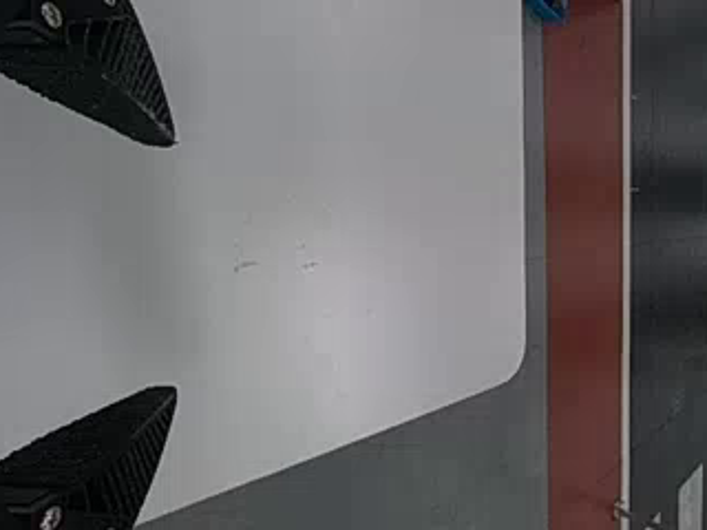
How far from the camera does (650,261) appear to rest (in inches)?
112.83

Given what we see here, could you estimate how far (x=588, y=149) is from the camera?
7.616 ft

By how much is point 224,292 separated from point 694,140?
13.446 feet

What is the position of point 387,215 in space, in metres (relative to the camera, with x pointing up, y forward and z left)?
(0.039, 0.374, -0.027)

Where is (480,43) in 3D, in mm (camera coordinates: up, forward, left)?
(207, 441, -118)

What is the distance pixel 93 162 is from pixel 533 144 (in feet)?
6.668

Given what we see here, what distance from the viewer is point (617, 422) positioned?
265.6 cm

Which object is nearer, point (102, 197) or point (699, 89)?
point (102, 197)

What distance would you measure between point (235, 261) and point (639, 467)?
3.353m

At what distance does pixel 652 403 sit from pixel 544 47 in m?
2.295

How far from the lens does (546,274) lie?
2108mm

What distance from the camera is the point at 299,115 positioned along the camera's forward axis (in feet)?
1.051

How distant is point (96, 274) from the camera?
0.810ft

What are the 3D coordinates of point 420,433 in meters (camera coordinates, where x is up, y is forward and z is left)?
(-0.579, 1.637, -0.231)

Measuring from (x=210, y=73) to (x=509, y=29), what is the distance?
32.6cm

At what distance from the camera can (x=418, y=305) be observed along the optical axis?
1.311 ft

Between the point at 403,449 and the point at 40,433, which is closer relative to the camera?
the point at 40,433

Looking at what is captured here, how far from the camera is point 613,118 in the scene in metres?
2.495

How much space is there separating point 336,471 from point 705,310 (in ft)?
11.659

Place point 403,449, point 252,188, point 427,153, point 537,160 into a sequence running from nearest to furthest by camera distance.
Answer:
point 252,188, point 427,153, point 403,449, point 537,160

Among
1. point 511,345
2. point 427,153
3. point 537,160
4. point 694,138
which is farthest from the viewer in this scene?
point 694,138

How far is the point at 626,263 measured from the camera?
2.647 metres
